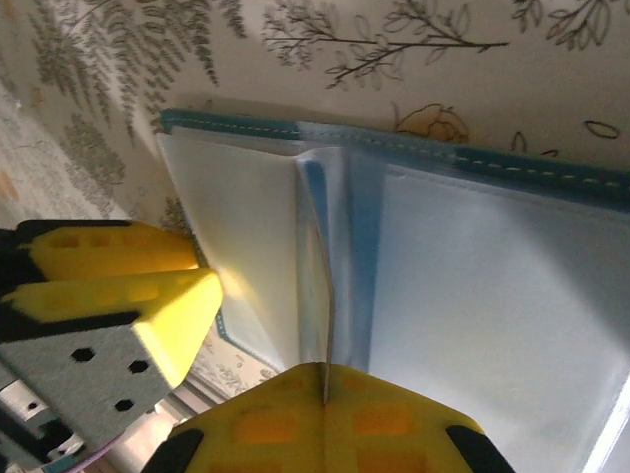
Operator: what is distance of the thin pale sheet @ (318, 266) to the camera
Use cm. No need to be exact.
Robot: In camera coordinates, the thin pale sheet @ (318, 266) has a depth of 11 centimeters.
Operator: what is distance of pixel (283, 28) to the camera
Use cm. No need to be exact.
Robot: In camera coordinates, pixel (283, 28) has a depth of 10 centimeters.
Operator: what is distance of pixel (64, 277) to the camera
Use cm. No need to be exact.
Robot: In camera coordinates, pixel (64, 277) has a depth of 14 centimeters.
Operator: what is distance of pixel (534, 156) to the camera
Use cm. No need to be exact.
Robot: In camera coordinates, pixel (534, 156) has a depth of 7 centimeters.
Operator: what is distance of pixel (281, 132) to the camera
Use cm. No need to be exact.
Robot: In camera coordinates, pixel (281, 132) has a depth of 11 centimeters.
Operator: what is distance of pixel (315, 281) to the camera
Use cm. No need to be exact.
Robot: In camera coordinates, pixel (315, 281) has a depth of 12 centimeters.
